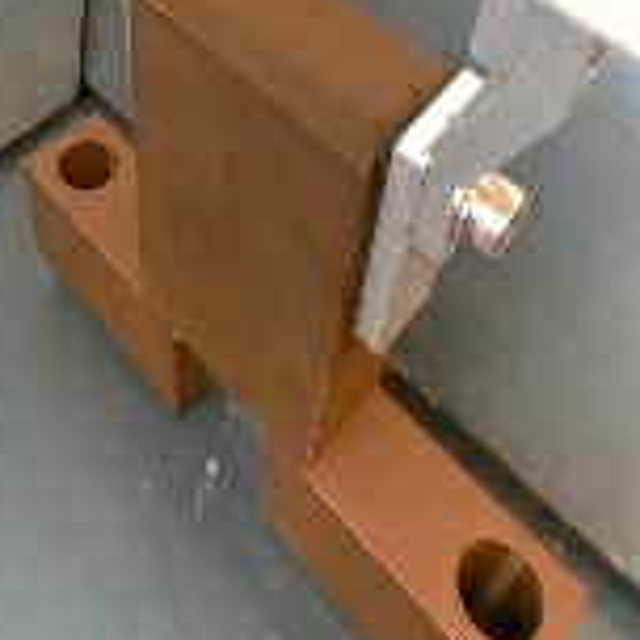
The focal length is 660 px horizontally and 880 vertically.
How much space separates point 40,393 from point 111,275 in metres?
0.04

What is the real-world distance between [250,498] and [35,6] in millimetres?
181

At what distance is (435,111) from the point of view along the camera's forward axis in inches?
4.79

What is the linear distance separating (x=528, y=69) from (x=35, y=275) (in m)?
0.18

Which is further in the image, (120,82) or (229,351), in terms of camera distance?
(120,82)

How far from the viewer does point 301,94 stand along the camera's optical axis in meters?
0.13

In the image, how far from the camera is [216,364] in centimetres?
18.3

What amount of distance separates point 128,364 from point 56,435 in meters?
0.03

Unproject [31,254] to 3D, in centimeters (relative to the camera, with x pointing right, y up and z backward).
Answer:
(-10.7, 1.8, -23.3)

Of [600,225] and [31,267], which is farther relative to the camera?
[31,267]

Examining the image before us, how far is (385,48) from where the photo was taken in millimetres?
140

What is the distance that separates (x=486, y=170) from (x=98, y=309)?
13.9 cm

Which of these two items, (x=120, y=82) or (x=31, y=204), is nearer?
(x=31, y=204)

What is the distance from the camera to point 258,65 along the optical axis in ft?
0.43

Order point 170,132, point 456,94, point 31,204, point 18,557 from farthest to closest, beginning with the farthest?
1. point 31,204
2. point 18,557
3. point 170,132
4. point 456,94

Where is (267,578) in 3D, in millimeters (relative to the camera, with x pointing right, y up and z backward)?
(-15, -54, -181)

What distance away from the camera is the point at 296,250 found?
13.9cm

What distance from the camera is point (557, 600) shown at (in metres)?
0.17

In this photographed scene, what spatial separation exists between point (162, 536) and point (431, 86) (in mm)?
115

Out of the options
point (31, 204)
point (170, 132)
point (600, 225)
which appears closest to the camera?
point (170, 132)

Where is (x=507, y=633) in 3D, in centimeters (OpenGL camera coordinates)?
(5.0, -6.3, -18.4)

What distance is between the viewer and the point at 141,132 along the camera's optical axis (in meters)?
0.16

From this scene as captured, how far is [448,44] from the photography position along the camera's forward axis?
21.5 cm
